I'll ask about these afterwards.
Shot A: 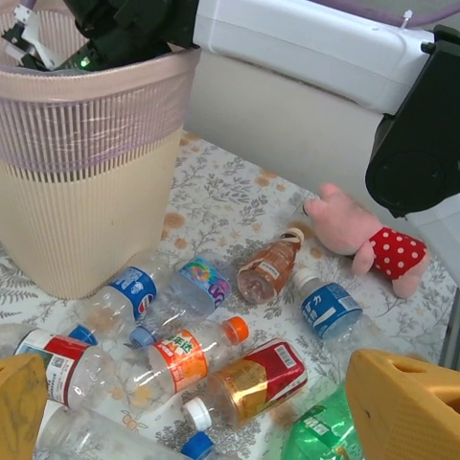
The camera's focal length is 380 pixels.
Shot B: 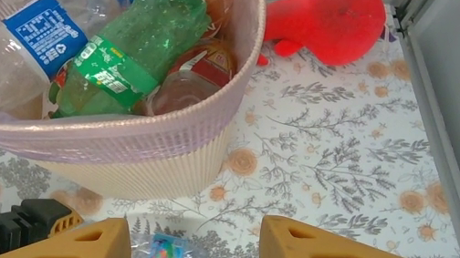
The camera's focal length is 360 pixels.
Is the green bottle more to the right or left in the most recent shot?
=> Left
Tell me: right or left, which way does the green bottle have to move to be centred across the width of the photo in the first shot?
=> Left
